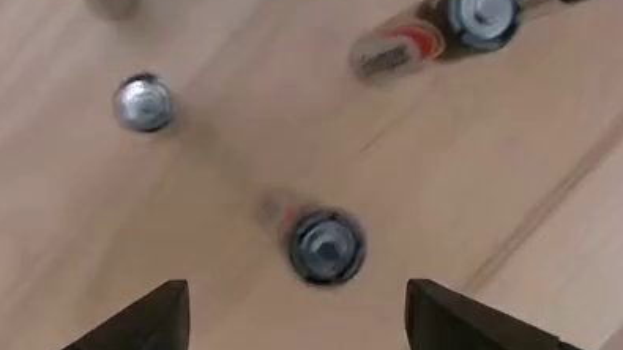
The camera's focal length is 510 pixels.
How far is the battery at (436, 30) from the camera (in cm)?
9.1
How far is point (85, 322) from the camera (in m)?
0.135
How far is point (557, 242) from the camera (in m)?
0.146
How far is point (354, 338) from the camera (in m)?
0.144
